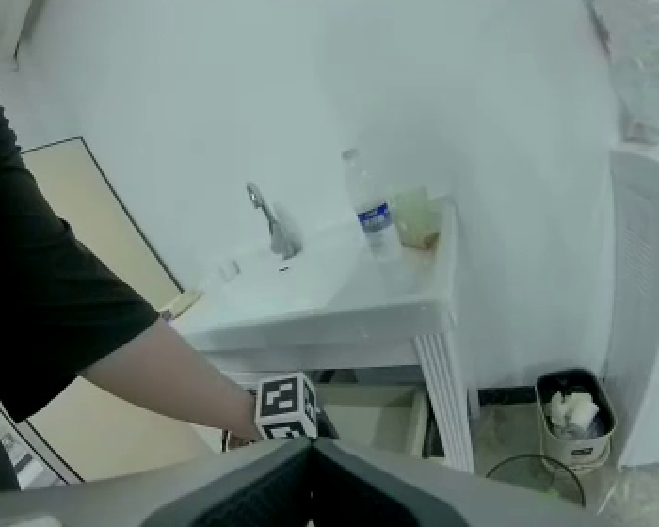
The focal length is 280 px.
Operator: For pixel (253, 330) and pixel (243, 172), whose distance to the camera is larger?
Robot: Pixel (243, 172) is farther.
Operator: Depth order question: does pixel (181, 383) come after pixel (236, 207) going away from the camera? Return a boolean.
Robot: false
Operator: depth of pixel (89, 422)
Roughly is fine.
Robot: Roughly 827 mm.
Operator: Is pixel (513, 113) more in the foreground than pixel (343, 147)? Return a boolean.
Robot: true
